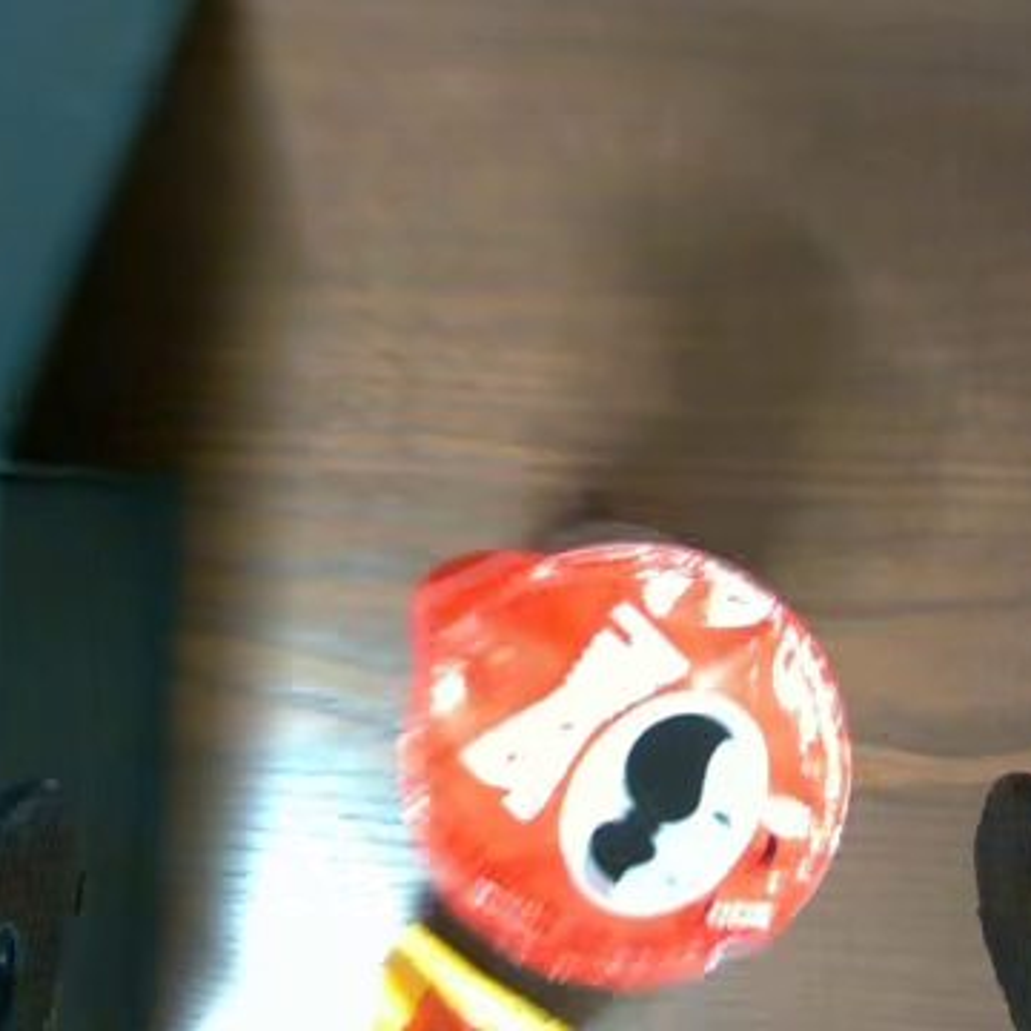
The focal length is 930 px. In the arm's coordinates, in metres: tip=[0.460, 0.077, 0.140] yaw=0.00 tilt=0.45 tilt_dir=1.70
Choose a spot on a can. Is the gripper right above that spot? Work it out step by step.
Can: pixel (634, 757)
Where the gripper would land: (533, 738)
Offset right in the image ≈ 0.016 m
Offset up in the image ≈ -0.002 m
Image right, in the arm's axes = (cos(yaw), sin(yaw)) = (cos(0.00), sin(0.00)) = (1.000, 0.000)
Image up, in the arm's axes = (-sin(yaw), cos(yaw)) = (0.000, 1.000)
Move = offset right × image right + offset up × image up = 0.016 × (1.000, 0.000) + (-0.002) × (0.000, 1.000) = (0.016, -0.002) m
Target = tip + move = (0.460, 0.077) + (0.016, -0.002) = (0.476, 0.075) m
Distance to move = √(0.016² + (-0.002)²) = 0.016 m
Lined up (within 0.02 m)? 0.016 < 0.02, so yes
